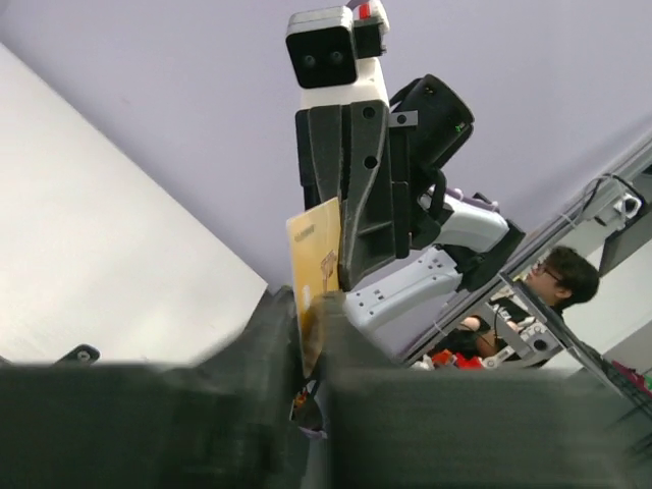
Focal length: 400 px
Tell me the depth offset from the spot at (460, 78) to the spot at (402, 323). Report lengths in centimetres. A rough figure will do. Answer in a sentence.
The depth gap between the spot at (460, 78) and the farther spot at (402, 323) is 13 cm.
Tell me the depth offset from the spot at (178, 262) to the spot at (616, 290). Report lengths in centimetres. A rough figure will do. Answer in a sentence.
The depth gap between the spot at (178, 262) and the farther spot at (616, 290) is 182 cm.
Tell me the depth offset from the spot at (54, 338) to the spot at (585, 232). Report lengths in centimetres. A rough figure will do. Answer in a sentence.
The depth gap between the spot at (54, 338) and the farther spot at (585, 232) is 38 cm.
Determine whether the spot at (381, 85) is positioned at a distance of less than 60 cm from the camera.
Yes
